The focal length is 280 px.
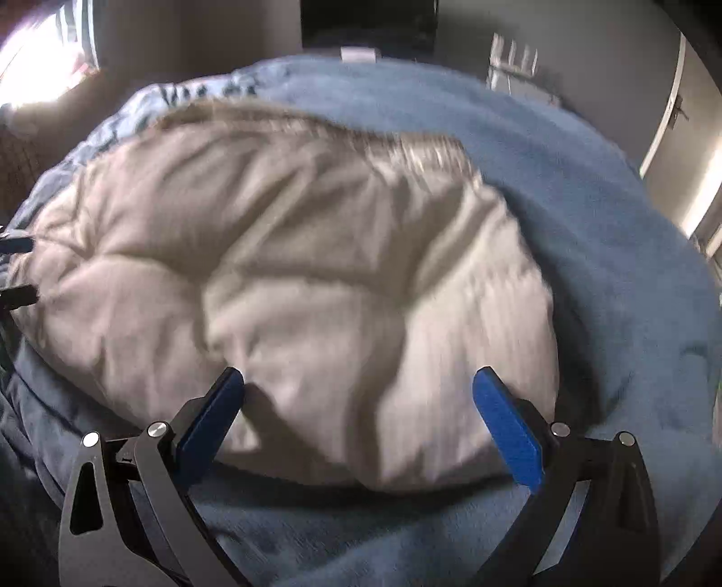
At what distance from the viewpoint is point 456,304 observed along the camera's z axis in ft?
0.424

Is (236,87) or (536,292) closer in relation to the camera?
(536,292)

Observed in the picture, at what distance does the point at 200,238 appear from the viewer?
127 millimetres

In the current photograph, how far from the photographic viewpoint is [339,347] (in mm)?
112

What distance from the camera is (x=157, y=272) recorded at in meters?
0.113

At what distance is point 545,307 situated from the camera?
11.6 cm

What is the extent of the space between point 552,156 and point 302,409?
370mm

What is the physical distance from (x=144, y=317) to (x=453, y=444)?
14.4 centimetres

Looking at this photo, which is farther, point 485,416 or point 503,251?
point 503,251

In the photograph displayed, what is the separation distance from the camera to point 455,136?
1.002ft

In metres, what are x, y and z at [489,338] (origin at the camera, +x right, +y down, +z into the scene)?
(0.058, 0.019, 0.115)

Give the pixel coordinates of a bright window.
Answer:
(40,59)

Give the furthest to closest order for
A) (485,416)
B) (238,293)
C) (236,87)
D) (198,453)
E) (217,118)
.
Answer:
(236,87), (217,118), (238,293), (485,416), (198,453)

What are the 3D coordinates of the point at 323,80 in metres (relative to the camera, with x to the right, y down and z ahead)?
(-0.075, -0.438, 0.440)

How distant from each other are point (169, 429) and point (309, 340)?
0.066 metres

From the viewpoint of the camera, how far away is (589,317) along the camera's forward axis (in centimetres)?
17.7

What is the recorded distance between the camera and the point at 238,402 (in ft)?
0.311

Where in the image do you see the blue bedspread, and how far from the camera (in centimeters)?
(586, 225), 22.0 centimeters

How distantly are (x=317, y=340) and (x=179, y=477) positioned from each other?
75 mm
